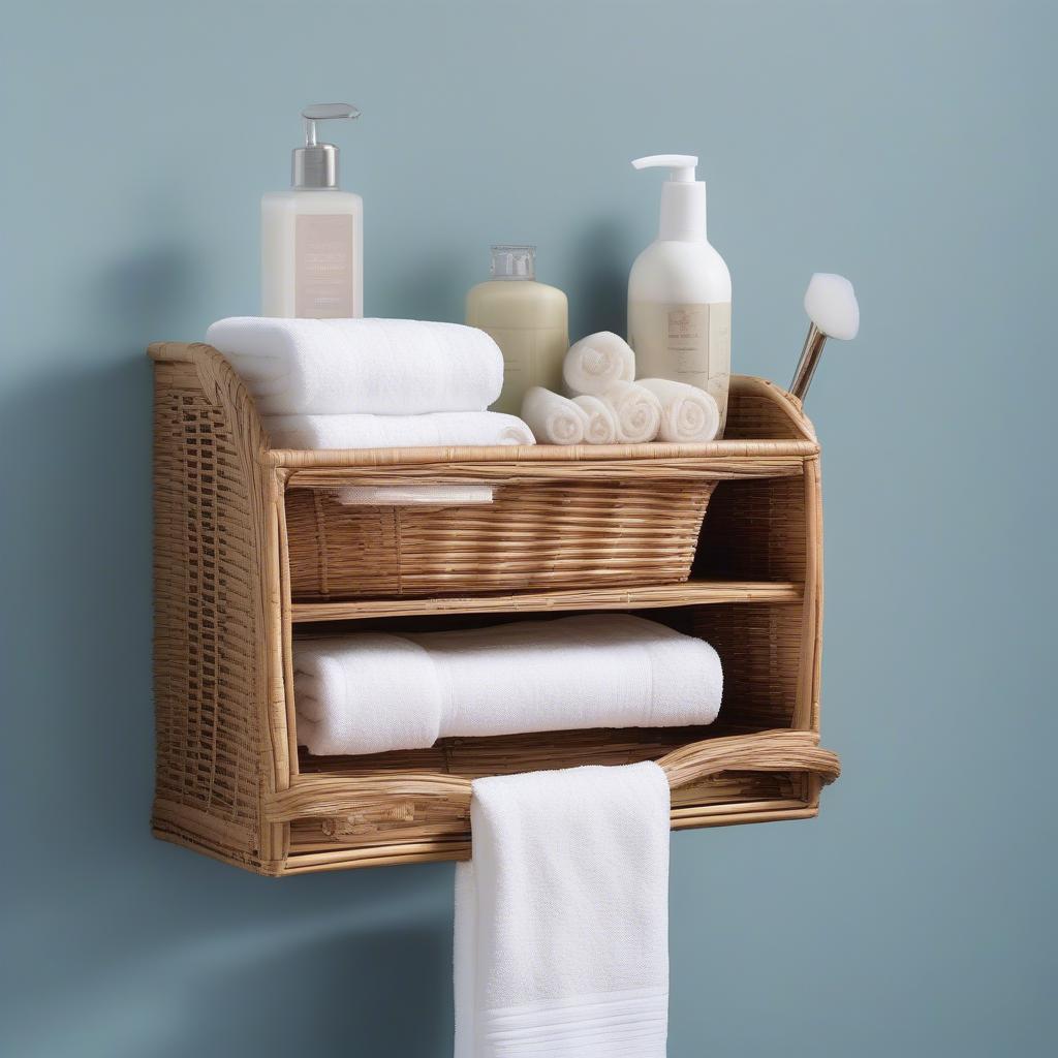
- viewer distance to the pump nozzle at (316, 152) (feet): 5.0
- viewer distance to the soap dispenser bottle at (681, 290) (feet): 5.2
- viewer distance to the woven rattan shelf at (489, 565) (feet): 5.0
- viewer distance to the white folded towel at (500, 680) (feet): 5.0
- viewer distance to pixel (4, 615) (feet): 5.1
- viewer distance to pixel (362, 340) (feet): 4.8
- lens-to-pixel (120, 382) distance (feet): 5.2
